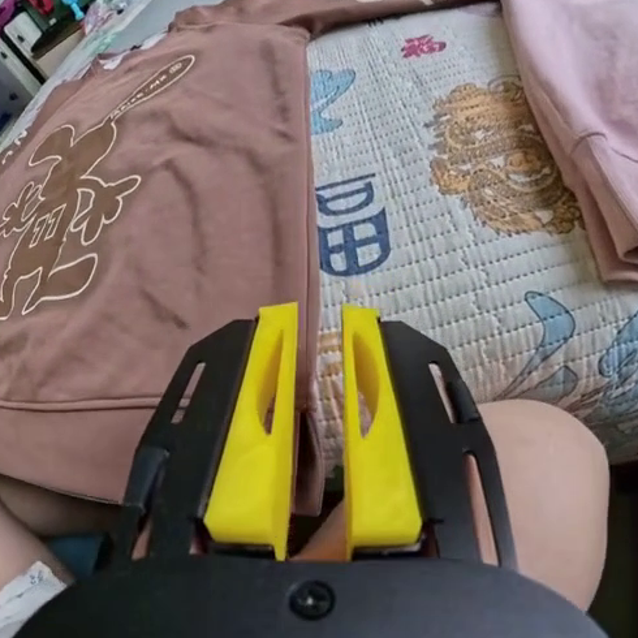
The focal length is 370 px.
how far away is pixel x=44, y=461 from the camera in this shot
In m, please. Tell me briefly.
Roughly 0.27 m from the viewpoint.
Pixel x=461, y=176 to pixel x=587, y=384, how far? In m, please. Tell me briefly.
My estimate is 0.19 m.
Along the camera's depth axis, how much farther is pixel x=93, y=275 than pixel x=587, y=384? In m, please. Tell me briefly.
0.12 m behind.
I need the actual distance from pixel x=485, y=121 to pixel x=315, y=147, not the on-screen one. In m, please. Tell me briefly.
Best guess: 0.17 m.
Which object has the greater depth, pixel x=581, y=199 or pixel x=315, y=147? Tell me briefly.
Farther: pixel x=315, y=147
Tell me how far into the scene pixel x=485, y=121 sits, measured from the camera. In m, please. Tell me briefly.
Its depth is about 0.30 m.
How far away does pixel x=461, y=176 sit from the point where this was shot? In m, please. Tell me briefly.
Roughly 0.28 m from the viewpoint.
